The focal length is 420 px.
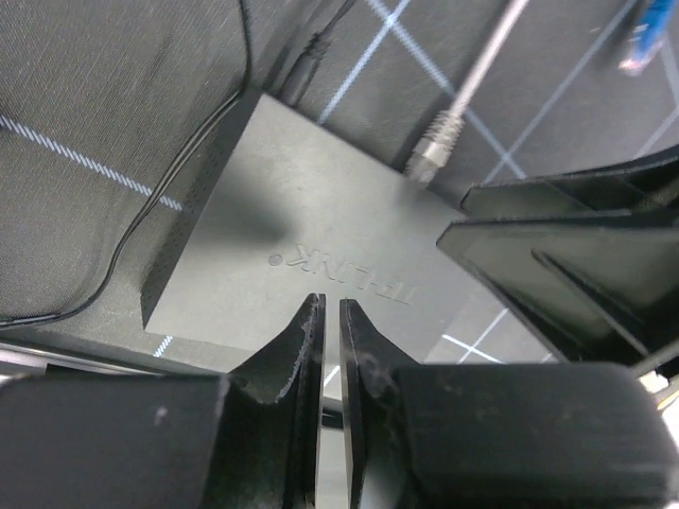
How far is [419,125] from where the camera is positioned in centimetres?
19.4

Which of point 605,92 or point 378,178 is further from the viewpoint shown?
point 605,92

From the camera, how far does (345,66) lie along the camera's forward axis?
0.542 feet

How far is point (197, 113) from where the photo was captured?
151mm

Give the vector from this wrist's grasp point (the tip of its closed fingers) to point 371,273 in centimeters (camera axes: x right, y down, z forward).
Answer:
(1.8, -1.1, 4.3)

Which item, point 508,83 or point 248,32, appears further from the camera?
point 508,83

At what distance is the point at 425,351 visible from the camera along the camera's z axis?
0.242 m

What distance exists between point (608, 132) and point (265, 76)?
0.706 ft

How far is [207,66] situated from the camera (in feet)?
0.473

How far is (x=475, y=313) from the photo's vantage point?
290mm

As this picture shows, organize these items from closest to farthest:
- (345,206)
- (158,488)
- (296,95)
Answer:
(158,488)
(296,95)
(345,206)

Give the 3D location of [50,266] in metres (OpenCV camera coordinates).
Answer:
(-0.109, 0.004, 0.155)

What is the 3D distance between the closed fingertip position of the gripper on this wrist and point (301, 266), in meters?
0.031

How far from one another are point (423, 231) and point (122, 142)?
12.8 cm

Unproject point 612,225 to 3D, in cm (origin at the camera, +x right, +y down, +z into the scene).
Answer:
(8.9, -1.0, 13.4)

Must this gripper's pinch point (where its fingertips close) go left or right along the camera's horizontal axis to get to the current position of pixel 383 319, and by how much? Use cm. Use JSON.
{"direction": "right", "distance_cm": 2.5}

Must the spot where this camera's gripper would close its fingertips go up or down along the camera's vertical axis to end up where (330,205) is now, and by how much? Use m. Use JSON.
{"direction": "up", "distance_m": 0.039}

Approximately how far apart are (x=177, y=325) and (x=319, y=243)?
0.212ft

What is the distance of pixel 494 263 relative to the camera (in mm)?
162

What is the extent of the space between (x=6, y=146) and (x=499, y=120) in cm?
20.7

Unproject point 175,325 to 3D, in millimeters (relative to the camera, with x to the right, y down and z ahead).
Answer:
(-65, 27, 163)

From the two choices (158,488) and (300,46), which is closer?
(158,488)

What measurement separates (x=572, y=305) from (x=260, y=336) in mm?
126

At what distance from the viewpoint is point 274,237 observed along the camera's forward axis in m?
0.161

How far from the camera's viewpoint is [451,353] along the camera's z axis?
301mm

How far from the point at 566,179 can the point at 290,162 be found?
0.403 feet

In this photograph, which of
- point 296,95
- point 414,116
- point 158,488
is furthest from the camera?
point 414,116
